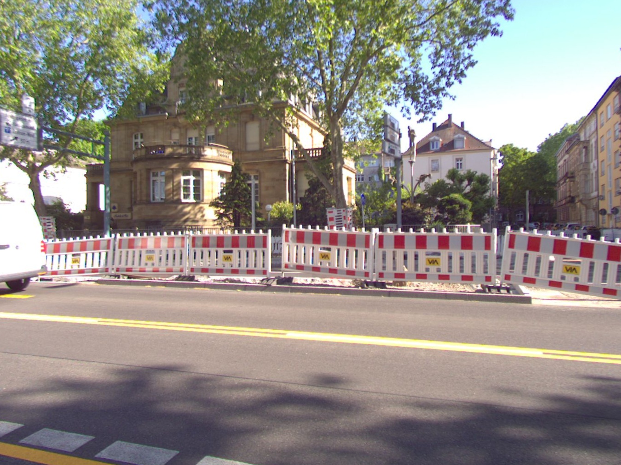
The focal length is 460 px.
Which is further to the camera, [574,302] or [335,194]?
[335,194]

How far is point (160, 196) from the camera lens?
3321 cm

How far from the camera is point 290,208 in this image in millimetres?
32072

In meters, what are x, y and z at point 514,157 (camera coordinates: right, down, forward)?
(28.52, -10.25, 64.17)

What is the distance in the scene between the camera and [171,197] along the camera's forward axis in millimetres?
32506

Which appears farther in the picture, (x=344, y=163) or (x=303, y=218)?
(x=303, y=218)

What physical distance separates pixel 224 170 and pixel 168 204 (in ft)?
16.2

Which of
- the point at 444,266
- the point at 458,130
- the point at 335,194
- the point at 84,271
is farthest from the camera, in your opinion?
the point at 458,130

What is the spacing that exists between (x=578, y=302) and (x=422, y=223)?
18835mm

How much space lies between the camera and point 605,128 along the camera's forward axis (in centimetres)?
5101

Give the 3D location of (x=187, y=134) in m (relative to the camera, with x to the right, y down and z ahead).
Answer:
(-10.18, -7.91, 37.58)

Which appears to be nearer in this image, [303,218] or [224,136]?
[303,218]

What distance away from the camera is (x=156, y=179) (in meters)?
33.2

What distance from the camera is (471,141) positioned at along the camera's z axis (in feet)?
208

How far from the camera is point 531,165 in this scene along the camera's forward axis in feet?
213

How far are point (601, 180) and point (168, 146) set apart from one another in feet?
161

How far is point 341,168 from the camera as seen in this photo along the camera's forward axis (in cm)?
2332

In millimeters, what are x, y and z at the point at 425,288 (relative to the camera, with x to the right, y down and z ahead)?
(2629, 1233, 10519)

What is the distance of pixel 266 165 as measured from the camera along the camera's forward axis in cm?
3500

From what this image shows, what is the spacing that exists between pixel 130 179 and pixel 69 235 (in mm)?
31477

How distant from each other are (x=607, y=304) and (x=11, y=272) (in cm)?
1061

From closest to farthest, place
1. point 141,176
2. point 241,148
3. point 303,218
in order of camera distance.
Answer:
point 303,218
point 141,176
point 241,148

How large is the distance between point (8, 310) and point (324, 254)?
16.0m
